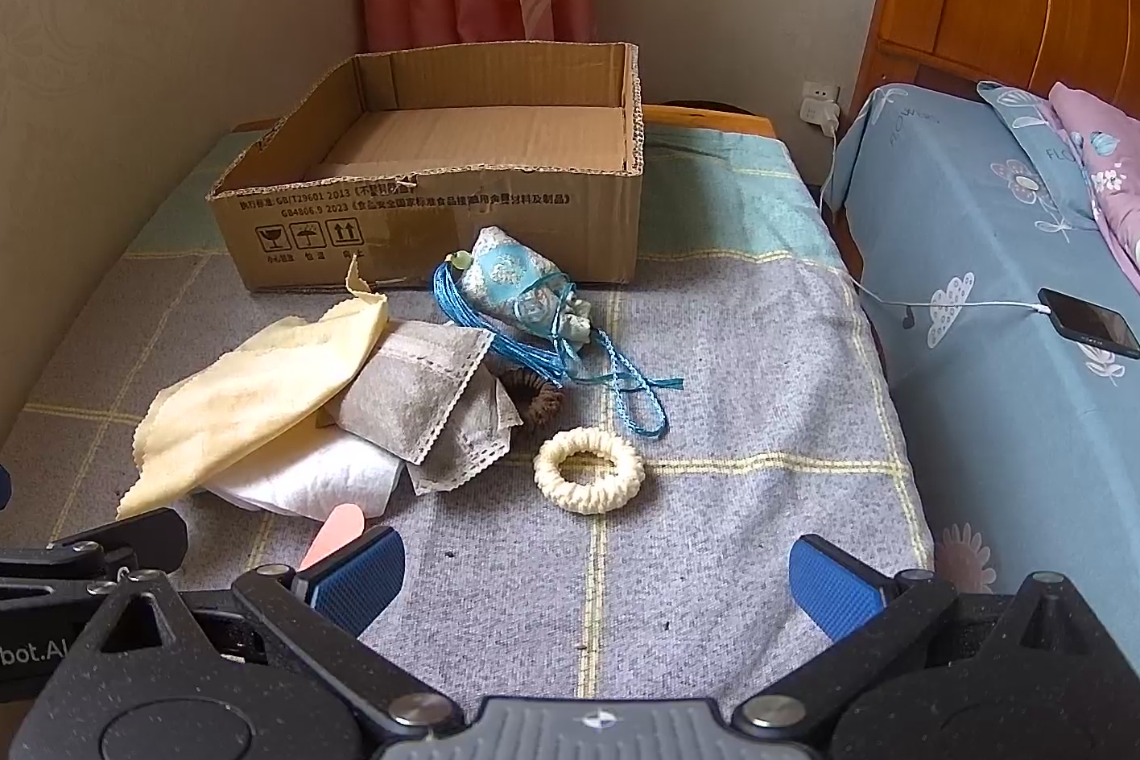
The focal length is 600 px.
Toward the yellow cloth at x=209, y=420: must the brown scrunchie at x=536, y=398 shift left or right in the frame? left
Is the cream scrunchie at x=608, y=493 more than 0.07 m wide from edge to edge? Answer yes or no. no
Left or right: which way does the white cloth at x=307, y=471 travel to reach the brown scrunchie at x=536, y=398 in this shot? right
